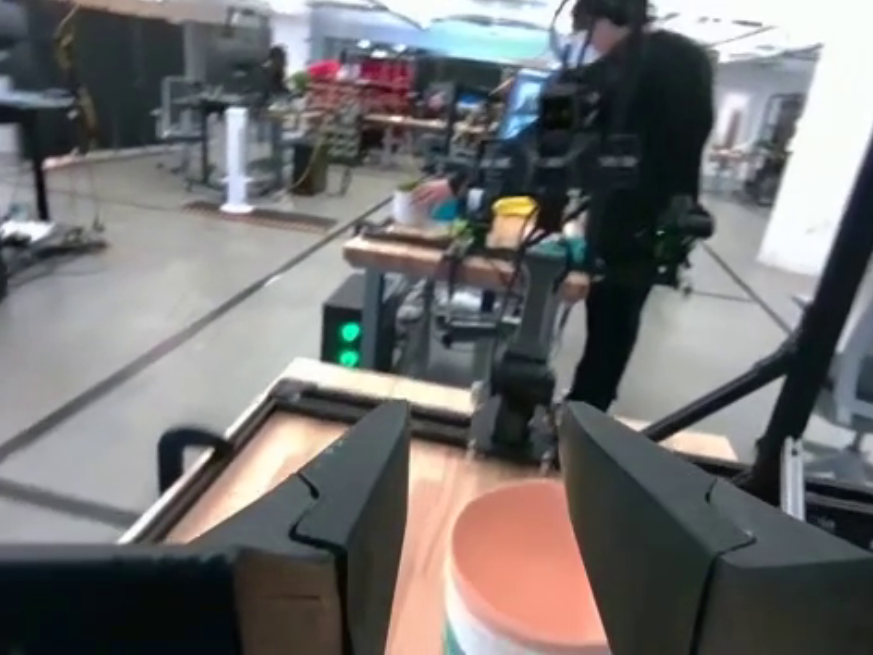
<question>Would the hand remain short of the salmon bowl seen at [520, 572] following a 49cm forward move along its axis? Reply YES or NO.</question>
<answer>NO.</answer>
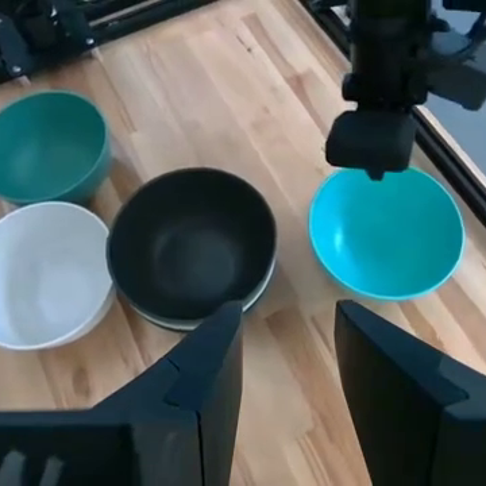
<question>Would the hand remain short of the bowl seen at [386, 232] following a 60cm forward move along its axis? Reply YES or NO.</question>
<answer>NO.</answer>
